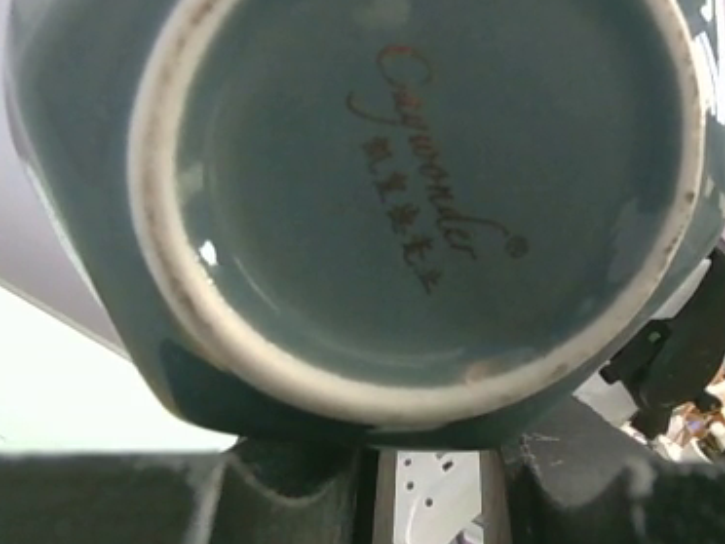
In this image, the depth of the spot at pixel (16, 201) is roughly 0.797 meters.
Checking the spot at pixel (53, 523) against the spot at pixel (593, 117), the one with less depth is the spot at pixel (53, 523).
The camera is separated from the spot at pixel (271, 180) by 0.070 meters.
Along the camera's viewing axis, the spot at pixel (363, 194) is 0.070 meters out.
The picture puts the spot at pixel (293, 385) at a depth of 0.075 meters.
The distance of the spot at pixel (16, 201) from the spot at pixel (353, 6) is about 0.811 meters.
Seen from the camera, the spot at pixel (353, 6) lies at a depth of 0.064 meters.
